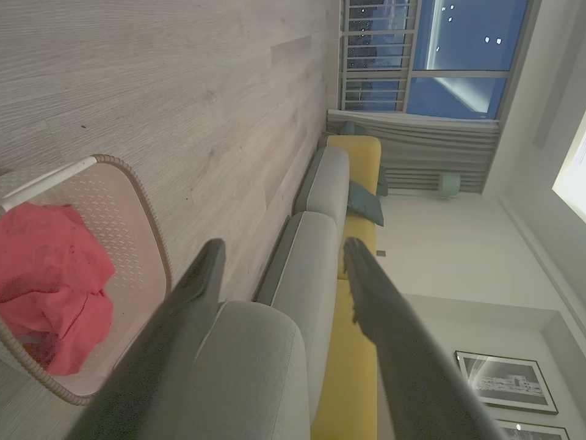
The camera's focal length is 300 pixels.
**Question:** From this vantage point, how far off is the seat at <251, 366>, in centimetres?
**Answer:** Depth: 70.5 cm.

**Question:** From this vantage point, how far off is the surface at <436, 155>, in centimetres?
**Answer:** Somewhere near 392.9 cm.

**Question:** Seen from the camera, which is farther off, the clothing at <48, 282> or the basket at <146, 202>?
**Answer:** I'd go with the basket.

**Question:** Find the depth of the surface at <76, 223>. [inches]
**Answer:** The camera is 16.9 in from the surface at <76, 223>.

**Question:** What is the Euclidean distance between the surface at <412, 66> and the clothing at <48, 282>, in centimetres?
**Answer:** My estimate is 430.8 cm.

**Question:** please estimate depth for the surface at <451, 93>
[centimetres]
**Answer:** Estimated at 380.5 cm.

